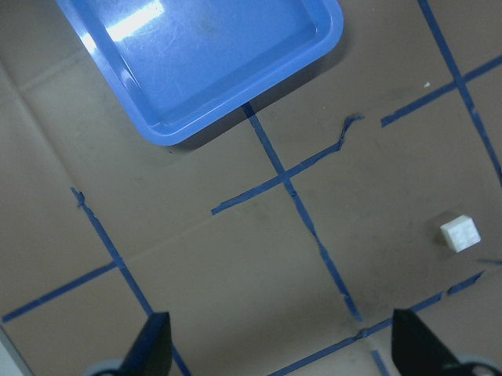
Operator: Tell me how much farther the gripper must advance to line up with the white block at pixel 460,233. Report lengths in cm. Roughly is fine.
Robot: 28
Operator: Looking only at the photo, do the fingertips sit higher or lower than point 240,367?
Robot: higher
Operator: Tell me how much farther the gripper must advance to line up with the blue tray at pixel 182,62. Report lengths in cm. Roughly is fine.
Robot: 30
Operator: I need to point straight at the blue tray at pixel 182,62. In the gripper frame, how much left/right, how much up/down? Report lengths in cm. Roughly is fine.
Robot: 10 to the left / 18 up
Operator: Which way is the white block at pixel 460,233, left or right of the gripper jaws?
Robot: right
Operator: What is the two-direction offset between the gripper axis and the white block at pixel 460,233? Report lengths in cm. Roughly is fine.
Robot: 24 to the right / 3 down
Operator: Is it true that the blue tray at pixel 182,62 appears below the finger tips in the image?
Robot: no
